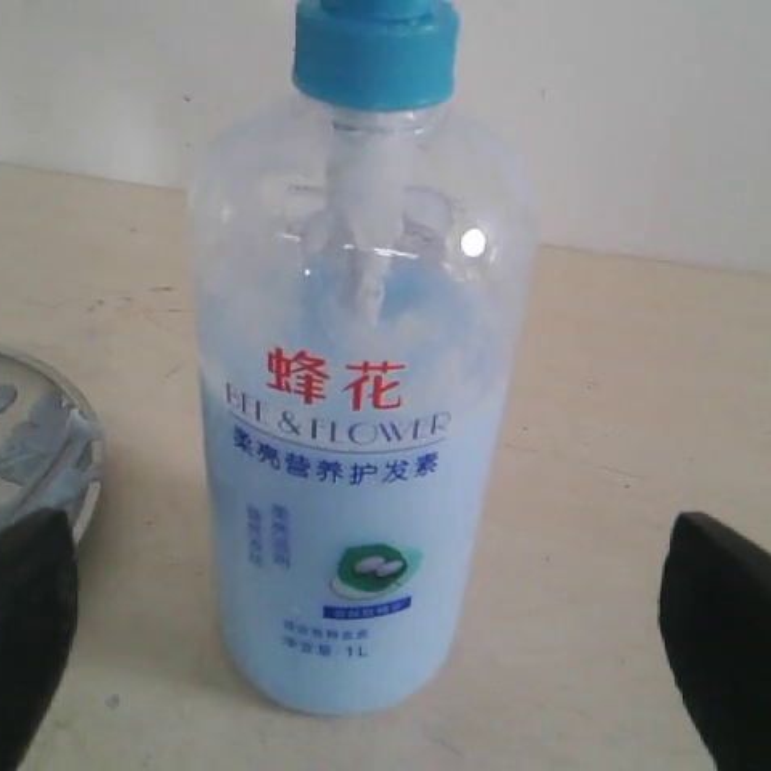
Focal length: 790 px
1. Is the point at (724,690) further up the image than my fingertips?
no
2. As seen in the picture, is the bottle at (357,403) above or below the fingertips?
above
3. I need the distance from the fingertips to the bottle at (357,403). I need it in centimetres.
6.0 centimeters
